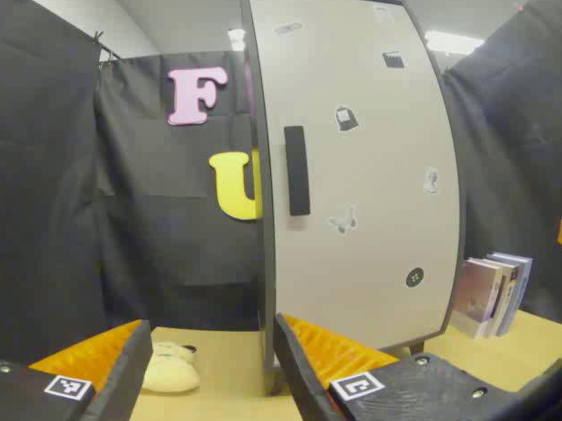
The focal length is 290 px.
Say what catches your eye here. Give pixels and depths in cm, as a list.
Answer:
- pale soft toy (169,372): 48.6 cm
- cabinet door (360,175): 45.5 cm

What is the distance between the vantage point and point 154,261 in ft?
3.185

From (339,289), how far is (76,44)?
138.3cm

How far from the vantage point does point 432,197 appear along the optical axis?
45.9 centimetres

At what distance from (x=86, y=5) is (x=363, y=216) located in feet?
7.527

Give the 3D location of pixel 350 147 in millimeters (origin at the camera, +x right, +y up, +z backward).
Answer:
(117, 110, -452)

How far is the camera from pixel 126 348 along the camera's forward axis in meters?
0.099

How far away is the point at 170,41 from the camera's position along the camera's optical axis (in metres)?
2.571

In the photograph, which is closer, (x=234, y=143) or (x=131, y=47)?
(x=234, y=143)

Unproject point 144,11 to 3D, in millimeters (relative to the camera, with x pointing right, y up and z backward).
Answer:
(-1192, 2168, -1891)

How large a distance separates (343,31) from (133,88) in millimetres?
1051

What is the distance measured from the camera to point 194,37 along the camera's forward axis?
2560 mm

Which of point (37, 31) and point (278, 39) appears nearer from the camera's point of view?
point (278, 39)

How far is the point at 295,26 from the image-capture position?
441mm

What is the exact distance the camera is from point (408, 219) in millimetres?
461

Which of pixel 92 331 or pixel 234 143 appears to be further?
pixel 234 143

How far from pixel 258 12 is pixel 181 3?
2407 millimetres

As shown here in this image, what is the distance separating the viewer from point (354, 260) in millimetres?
465
